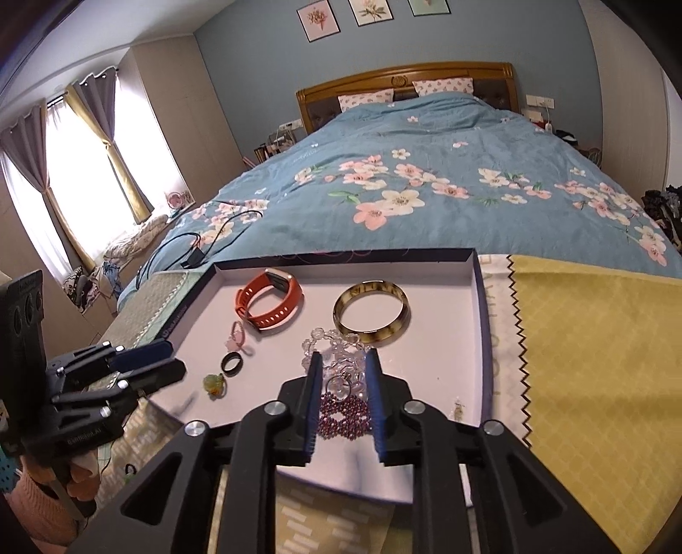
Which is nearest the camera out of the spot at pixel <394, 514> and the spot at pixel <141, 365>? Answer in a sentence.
The spot at pixel <394, 514> is closer.

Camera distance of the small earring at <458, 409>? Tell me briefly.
Roughly 5.5 in from the viewpoint.

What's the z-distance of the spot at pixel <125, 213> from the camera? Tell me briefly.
Roughly 69.6 in from the viewpoint.

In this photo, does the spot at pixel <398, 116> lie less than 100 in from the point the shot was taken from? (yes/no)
Yes

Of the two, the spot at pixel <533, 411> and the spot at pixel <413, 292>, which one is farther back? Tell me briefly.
The spot at pixel <413, 292>, by depth.

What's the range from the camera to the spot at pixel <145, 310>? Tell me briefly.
Close to 13.5 in.

